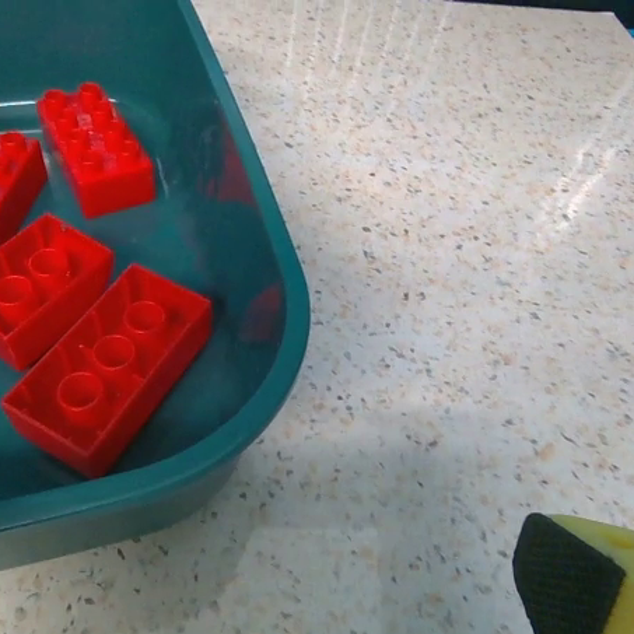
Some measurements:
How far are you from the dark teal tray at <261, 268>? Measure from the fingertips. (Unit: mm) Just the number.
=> 77
